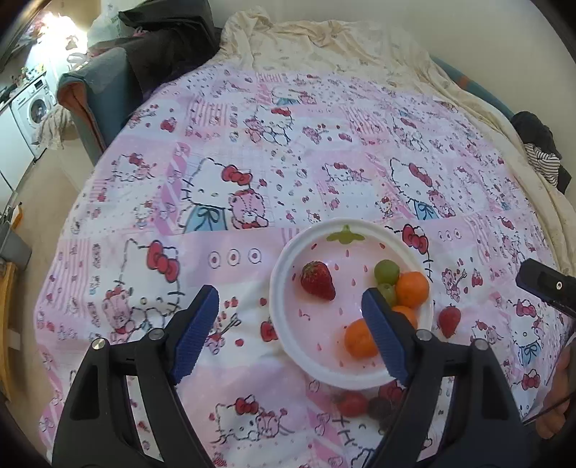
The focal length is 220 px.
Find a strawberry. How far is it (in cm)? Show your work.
Position in the image: (315, 278)
Edges: (311, 261), (321, 298)
Size in pixels = sqrt((321 - 311)^2 + (298 - 261)^2) = 38 px
Real size ≈ 4.0 cm
Distance = focal length * real size / size in pixels = 220 * 4.0 / 38 = 23.2 cm
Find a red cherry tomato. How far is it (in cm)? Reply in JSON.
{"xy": [352, 403], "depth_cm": 15.6}
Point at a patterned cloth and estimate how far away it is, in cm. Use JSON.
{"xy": [230, 160], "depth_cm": 31.1}
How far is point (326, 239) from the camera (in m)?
0.264
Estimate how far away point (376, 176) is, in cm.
33.8
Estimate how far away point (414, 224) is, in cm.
28.1
